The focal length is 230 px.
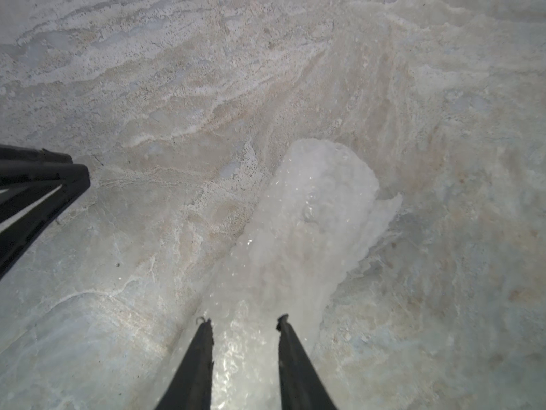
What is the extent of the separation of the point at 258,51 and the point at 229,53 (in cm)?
2.7

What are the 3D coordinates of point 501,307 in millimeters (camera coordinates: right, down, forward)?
(227, 95, 248)

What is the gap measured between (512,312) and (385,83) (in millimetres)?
250

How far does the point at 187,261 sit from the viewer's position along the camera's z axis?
0.192 metres

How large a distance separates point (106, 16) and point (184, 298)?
0.237 metres

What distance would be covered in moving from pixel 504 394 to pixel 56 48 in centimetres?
50.8

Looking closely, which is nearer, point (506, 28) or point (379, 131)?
point (379, 131)

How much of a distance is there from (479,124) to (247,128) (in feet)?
0.804

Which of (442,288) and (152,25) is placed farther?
(442,288)

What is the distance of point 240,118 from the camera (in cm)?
20.8

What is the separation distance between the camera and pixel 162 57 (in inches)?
7.73

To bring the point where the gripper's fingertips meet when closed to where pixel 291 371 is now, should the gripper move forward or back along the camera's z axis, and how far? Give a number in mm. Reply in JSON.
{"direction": "back", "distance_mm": 25}

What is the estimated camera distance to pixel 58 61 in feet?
0.589

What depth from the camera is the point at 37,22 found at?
0.583 feet

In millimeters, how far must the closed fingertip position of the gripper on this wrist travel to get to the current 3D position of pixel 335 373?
160

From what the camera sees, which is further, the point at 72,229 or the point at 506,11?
the point at 506,11

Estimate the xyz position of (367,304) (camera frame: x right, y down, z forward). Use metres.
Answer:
(0.087, 0.086, 0.221)

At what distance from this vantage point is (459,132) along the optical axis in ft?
0.826

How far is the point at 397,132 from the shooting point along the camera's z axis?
238 mm

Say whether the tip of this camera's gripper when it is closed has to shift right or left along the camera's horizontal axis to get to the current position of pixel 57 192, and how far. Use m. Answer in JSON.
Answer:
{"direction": "left", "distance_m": 0.121}

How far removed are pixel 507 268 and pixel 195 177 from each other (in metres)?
0.322

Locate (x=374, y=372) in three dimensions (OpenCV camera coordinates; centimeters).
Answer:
(9.3, 14.3, 21.8)

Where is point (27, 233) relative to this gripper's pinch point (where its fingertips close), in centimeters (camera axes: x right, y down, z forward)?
(-12.3, -3.7, 1.6)

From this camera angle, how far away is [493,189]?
0.838 feet

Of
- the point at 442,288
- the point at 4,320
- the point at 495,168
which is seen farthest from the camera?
the point at 495,168

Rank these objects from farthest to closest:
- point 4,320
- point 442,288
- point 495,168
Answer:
point 495,168 → point 442,288 → point 4,320

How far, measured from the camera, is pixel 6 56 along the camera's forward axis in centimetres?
17.2
